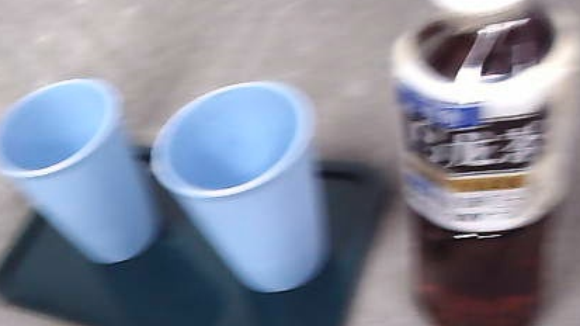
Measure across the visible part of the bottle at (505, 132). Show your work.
Actual size ≈ 6.2 cm
Endpoints: (403, 121), (571, 139)
Size in the image = √((571 − 403)² + (139 − 121)²) = 169 px
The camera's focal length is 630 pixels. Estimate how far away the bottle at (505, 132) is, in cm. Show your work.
Depth = focal length × actual size / size in the image = 630 × 6.2 / 169 = 23.1 cm
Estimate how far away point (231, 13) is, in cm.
59.9
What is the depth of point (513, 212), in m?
0.253
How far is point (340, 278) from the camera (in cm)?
38.4
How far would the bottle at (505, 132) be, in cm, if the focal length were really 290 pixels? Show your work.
Depth = focal length × actual size / size in the image = 290 × 6.2 / 169 = 10.6 cm
